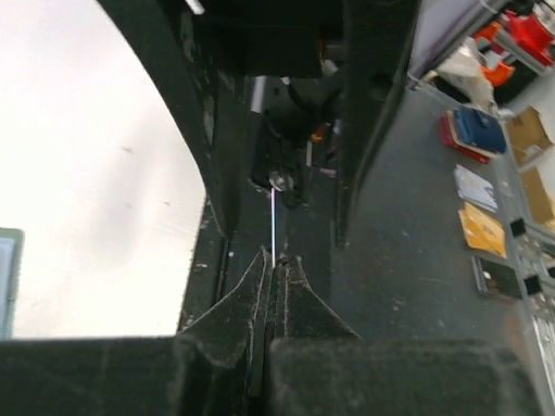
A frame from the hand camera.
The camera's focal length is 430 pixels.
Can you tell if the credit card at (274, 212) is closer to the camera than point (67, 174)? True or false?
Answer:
false
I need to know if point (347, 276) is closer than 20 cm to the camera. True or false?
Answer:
false
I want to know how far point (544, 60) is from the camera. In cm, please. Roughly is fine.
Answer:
The camera is 121 cm from point (544, 60).
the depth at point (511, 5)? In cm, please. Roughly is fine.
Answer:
It's 86 cm away.
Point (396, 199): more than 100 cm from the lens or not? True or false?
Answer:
false
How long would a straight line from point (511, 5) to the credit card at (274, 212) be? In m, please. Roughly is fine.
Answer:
Roughly 0.75 m.
